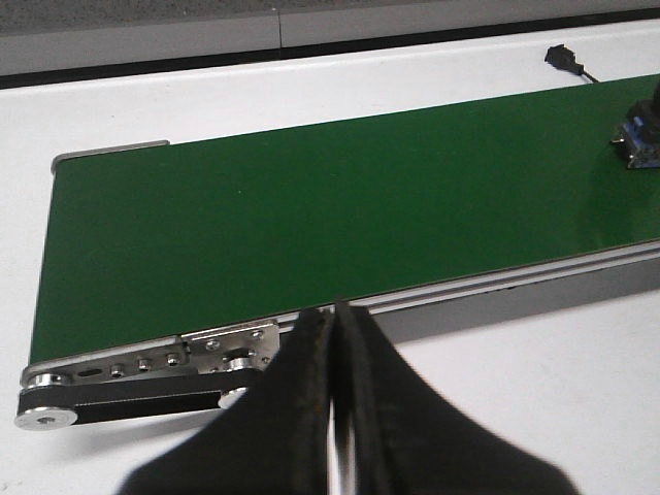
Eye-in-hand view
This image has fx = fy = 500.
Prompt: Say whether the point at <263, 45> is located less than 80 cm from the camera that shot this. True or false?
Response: true

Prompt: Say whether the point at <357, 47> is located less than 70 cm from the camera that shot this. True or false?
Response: true

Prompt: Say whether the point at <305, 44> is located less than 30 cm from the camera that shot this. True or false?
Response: false

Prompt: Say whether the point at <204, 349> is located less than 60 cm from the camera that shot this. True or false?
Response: true

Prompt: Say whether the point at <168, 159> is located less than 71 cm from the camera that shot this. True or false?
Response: true

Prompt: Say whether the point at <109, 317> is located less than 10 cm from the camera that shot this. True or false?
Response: false

